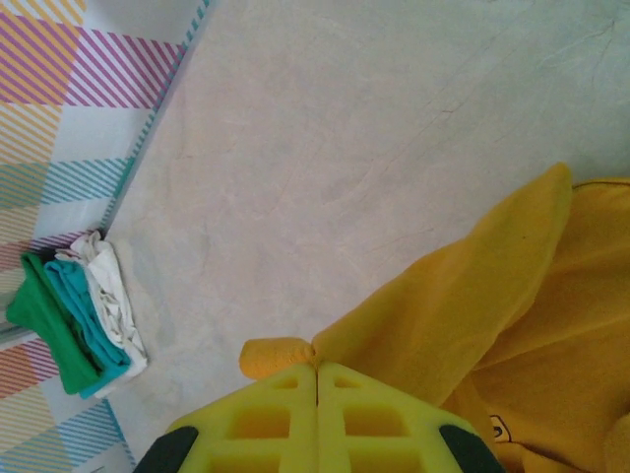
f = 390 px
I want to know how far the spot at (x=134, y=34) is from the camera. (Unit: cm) 32.8 centimetres
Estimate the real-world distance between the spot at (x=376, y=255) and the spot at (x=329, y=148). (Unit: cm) 8.1 centimetres
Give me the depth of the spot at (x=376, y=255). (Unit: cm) 26.4 centimetres
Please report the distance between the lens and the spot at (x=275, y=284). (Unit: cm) 33.9 centimetres
